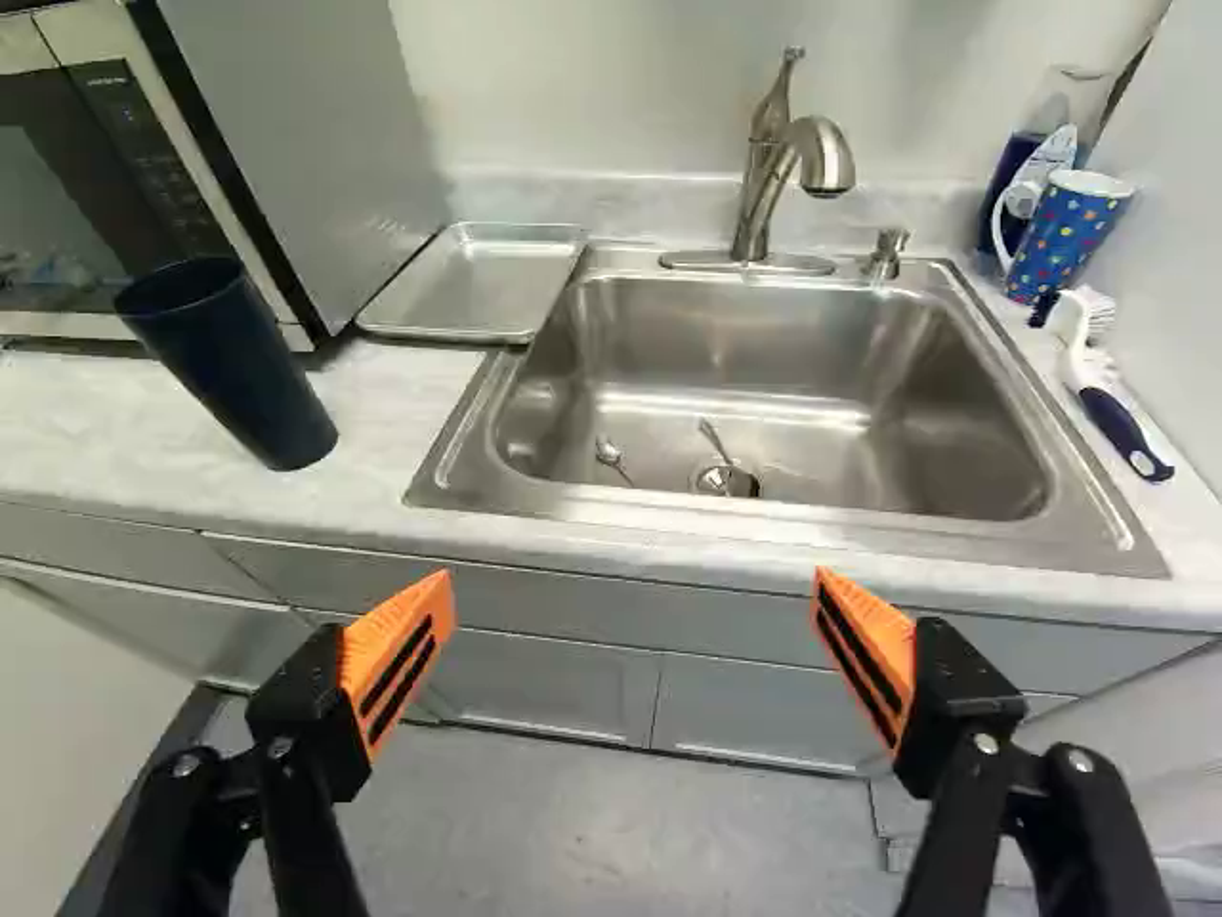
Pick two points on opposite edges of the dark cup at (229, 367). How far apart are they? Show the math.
Real size ~ 8.2 cm
Opposite edges: (197, 397), (276, 325)
Size in the image = sqrt((276 - 197)**2 + (397 - 325)**2) = 107 px
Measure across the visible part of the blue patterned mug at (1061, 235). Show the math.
Real size ~ 8.2 cm
Opposite edges: (1034, 216), (1090, 255)
Size in the image = sqrt((1090 - 1034)**2 + (255 - 216)**2) = 68 px
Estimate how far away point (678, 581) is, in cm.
39.0
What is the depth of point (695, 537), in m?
0.38
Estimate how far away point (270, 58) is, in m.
0.40
